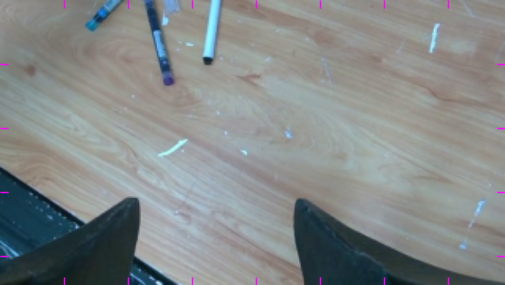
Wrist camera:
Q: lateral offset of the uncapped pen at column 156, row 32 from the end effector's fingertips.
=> 6 cm to the left
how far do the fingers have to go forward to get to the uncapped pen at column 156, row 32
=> Around 25 cm
